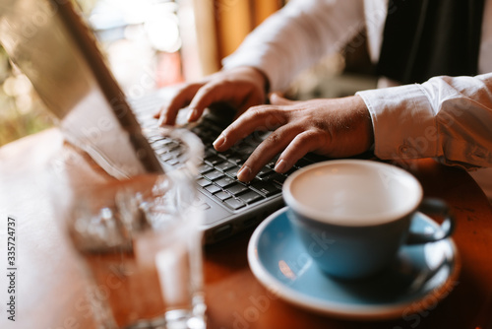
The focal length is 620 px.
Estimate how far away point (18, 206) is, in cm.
63.4
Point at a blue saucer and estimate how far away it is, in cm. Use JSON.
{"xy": [352, 296], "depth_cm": 45.4}
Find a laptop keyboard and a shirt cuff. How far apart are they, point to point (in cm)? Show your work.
Laptop keyboard: pixel (224, 165), depth ≈ 62.9 cm
Shirt cuff: pixel (402, 122), depth ≈ 63.1 cm
Difference across the image ≈ 18.8 cm
Depth difference = 63.1 − 62.9 = 0.2 cm
Straight-line distance = √(difference across the image² + depth difference²) = √(18.8² + 0.2²) = 18.8 cm
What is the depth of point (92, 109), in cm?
60.4
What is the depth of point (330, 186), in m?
0.50
